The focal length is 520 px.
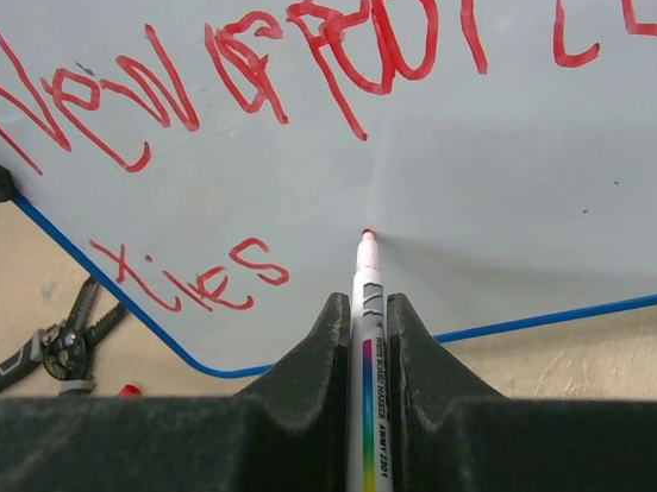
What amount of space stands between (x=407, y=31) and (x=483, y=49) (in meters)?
0.023

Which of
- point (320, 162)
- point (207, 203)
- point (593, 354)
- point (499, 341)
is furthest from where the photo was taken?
point (499, 341)

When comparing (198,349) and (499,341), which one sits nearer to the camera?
(499,341)

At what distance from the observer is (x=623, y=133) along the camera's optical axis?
0.513ft

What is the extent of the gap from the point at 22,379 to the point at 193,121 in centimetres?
31.1

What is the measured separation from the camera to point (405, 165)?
0.179 meters

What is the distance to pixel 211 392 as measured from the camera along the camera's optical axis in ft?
1.036

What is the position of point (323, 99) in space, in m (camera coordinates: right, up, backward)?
(-0.001, 0.047, -0.167)

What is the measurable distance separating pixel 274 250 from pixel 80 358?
0.725 ft

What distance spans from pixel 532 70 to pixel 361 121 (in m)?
0.055

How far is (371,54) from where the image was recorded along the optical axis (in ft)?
0.504

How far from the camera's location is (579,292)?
0.678 ft

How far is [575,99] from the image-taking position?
15.2cm

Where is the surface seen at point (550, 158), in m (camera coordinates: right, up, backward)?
(0.074, 0.029, -0.167)

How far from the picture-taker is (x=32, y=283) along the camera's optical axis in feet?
1.402

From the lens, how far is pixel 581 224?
183mm

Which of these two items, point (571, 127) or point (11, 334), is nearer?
point (571, 127)

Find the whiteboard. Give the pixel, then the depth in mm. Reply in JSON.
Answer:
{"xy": [636, 161], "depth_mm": 162}

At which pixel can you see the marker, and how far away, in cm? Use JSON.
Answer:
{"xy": [370, 363], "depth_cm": 12.1}
